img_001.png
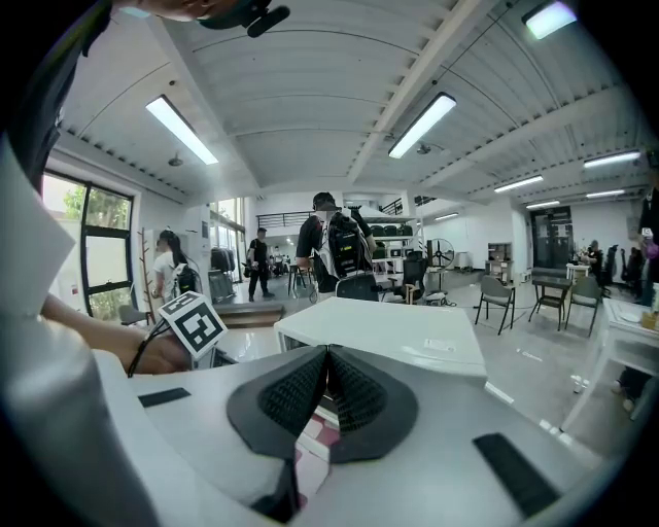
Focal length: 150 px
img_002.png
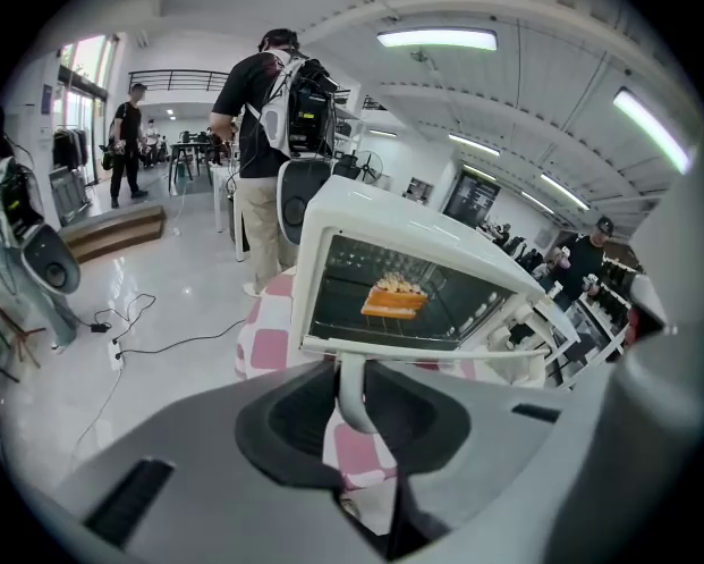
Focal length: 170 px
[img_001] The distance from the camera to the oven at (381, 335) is 0.9 feet.
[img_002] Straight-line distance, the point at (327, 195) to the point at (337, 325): 0.7 feet.
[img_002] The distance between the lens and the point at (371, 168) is 11.4 feet.
